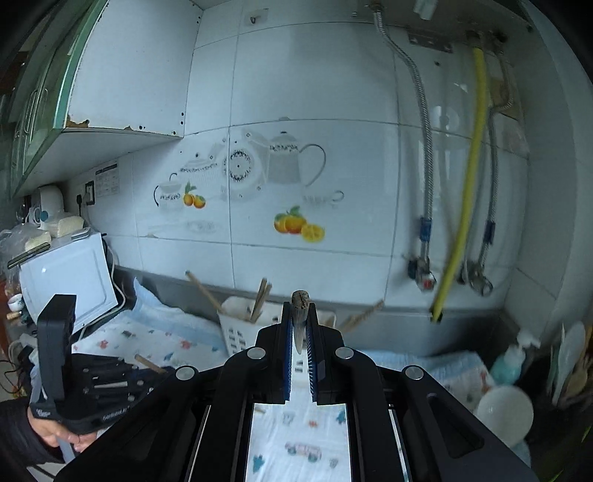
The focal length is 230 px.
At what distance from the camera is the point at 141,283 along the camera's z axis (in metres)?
0.58

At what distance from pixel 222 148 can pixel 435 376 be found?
64.9 cm

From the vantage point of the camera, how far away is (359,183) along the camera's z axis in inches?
15.31

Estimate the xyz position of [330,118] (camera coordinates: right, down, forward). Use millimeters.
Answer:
(64, -245, 363)

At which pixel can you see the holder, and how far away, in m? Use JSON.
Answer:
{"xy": [237, 333], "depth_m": 0.364}

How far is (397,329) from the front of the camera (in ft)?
1.39

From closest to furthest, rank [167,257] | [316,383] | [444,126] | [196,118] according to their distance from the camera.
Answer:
1. [316,383]
2. [444,126]
3. [196,118]
4. [167,257]

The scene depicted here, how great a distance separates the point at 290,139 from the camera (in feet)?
1.28

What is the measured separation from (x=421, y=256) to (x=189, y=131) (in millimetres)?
552

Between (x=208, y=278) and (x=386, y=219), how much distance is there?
16.53 inches

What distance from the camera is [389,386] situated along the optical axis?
64 mm

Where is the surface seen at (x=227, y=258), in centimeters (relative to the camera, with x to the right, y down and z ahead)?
(-15.2, 1.5, 49.8)

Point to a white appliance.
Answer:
(66, 274)

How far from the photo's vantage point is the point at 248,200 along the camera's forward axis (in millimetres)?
446

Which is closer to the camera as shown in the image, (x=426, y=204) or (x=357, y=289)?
(x=426, y=204)

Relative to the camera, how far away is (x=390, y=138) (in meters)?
0.35

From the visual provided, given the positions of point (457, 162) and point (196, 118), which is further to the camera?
point (196, 118)

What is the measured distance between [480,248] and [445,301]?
0.454 ft

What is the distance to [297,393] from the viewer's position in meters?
0.36

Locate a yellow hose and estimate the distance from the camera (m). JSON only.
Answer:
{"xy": [463, 207], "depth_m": 0.309}
